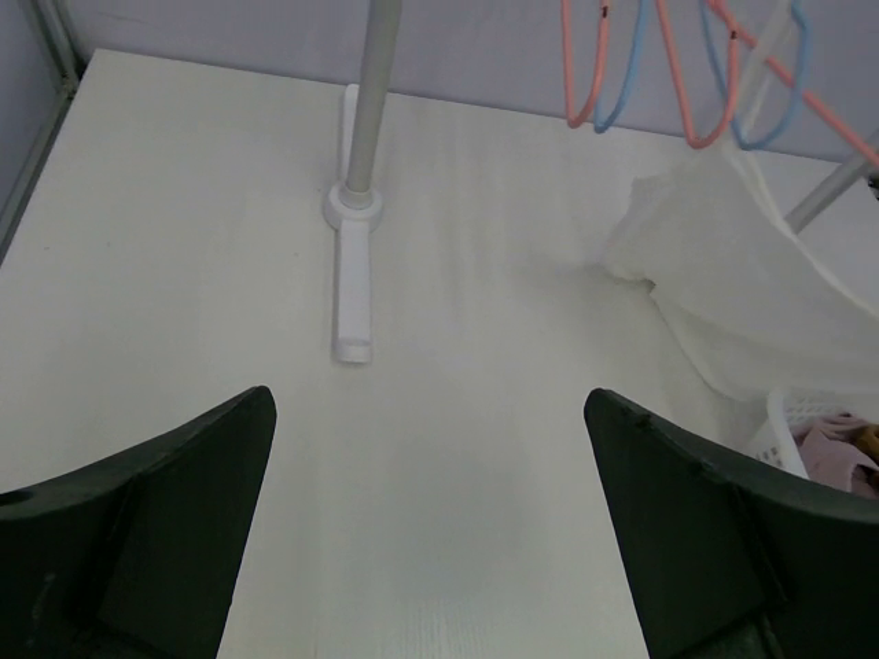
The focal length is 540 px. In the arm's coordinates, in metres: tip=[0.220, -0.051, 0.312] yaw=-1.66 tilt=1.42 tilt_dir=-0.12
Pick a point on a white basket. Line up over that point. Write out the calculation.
White basket: pixel (794, 411)
Where the gripper would land: (351, 566)
Gap right in the image: about 0.370 m
Gap up in the image: about 0.127 m
Image right, in the arm's axes = (cos(yaw), sin(yaw)) = (cos(-1.66), sin(-1.66)) = (-0.089, -0.996)
Image up, in the arm's axes = (-sin(yaw), cos(yaw)) = (0.996, -0.089)
Move = gap right * image right + gap up * image up = 0.370 * (-0.089, -0.996) + 0.127 * (0.996, -0.089) = (0.094, -0.380) m
New position = tip + move = (0.220, -0.051) + (0.094, -0.380) = (0.314, -0.431) m
Distance to move = sqrt(0.094^2 + (-0.380)^2) = 0.391 m
Lined up before the move (within 0.02 m)? 0.391 >= 0.02, so no
